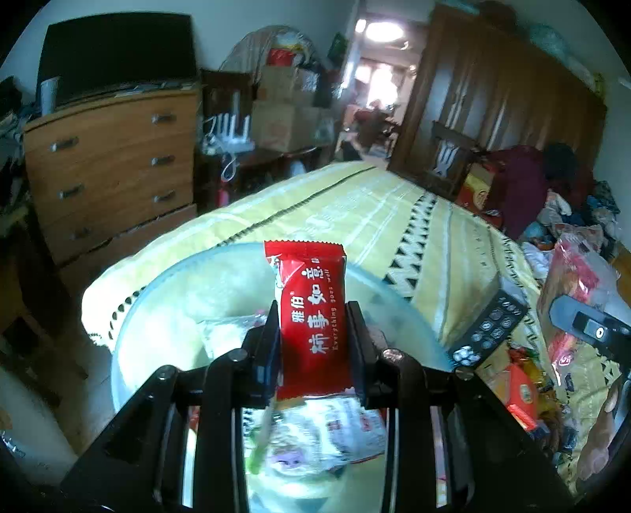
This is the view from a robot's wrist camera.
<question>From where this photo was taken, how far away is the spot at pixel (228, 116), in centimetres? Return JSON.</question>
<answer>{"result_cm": 120.9}</answer>
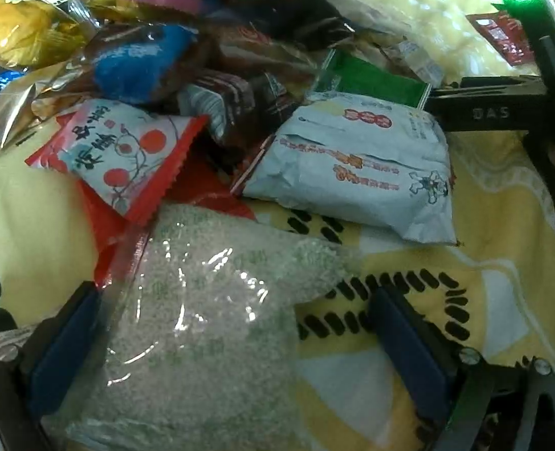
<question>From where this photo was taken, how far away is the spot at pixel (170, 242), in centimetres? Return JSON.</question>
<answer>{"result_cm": 10.2}</answer>
